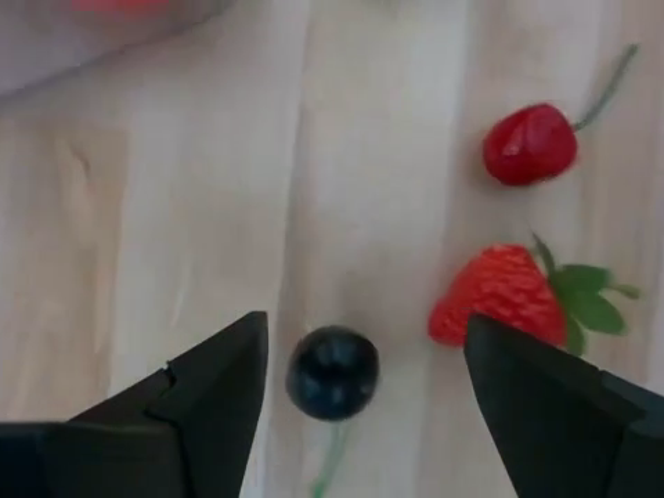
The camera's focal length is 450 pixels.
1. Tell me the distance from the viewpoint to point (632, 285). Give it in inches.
About 5.8 in
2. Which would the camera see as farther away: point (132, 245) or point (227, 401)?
Point (132, 245)
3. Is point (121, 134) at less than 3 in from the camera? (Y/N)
N
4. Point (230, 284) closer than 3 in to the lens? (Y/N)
N
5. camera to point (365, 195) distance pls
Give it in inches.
About 5.1 in
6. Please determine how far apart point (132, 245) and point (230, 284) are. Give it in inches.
About 1.1 in
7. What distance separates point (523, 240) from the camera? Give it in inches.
About 5.5 in
